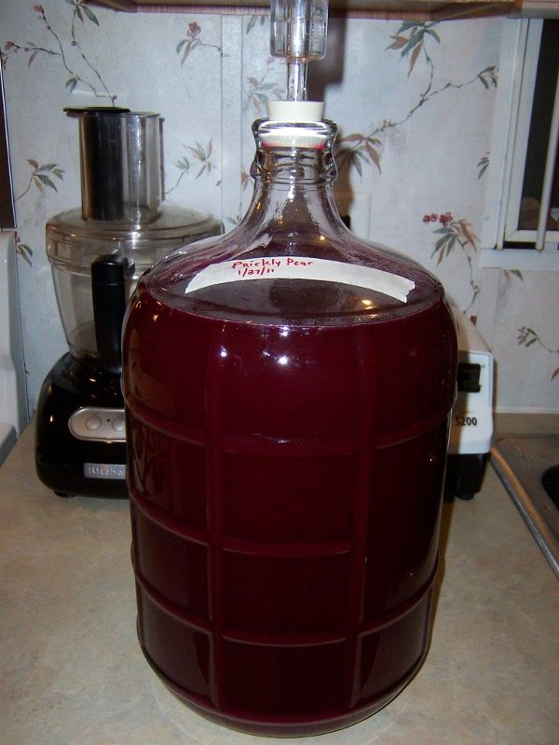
### From the camera's point of view, is the food processor lid at (x=125, y=237) or the large glass jug at (x=286, y=455) farther away?
food processor lid

### Report the depth value at the white paper label at (x=302, y=273). Report lengths in millimeters. Roughly is fine. Digits only.
845

### What distance separates the white rubber stopper at (x=295, y=111) from the camera? Report lengths in millimeters. Roughly is fine. Digits only.
836

### Quick check: how far is the white rubber stopper at (x=295, y=111) from the white paper label at (x=302, y=273)? Report lengths in millimeters. Roughly is fine. Digits only.
121

### Checking: how far is the food processor at (x=102, y=295) from my camera right now? Report lengths in millimeters. Roughly is fine. Digits only.
1086

### In terms of distance from the camera, by what margin does the surface at (x=209, y=137) exceed the surface at (x=37, y=568)? Report lengths in millimeters. Roughly is fine. Digits only.
190

### Straight-line distance, the surface at (x=209, y=137) to the large glass jug at (x=286, y=455)? Report lengths in millimeters. Roughly is fine. Digits only.
574

### distance the food processor at (x=102, y=295) and the food processor lid at (x=125, y=237)
Report lengths in millimeters. Roughly is fine. Digits only.
117

